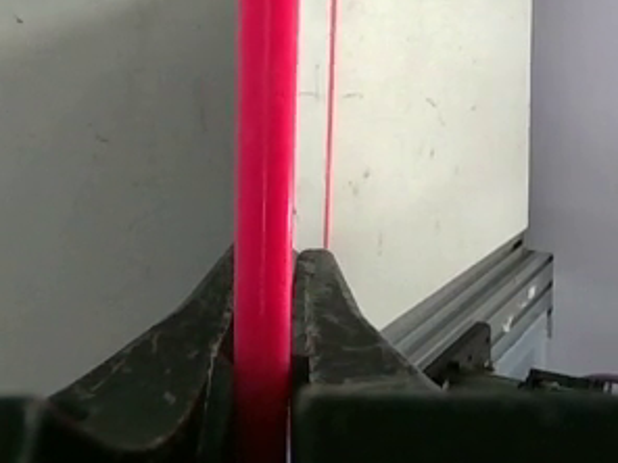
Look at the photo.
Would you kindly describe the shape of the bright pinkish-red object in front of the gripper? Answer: It is long, straight and narrow, like a rod.
Are the camera and the pink strip at (x=272, y=40) separated by more than 4 centimetres? Answer: Yes
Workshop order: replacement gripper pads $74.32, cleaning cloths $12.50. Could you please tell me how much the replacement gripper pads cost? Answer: The replacement gripper pads cost $74.32.
Give me the depth of the spot at pixel (x=418, y=197). (Unit: centimetres) Digits only. Answer: 57.5
How far away does the spot at pixel (x=155, y=276) sit from the point where this was shot (centimetres)? Digits only. Answer: 34.9
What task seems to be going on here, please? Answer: The gripper seems to be holding or reaching for a bright pinkish-red object over a white board.
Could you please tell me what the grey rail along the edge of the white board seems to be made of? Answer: The grey rail seems to be made of metal, probably aluminium.
Of the two, the spot at pixel (x=422, y=117) and the spot at pixel (x=560, y=282), which is closest to the camera? Answer: spot at pixel (x=422, y=117)
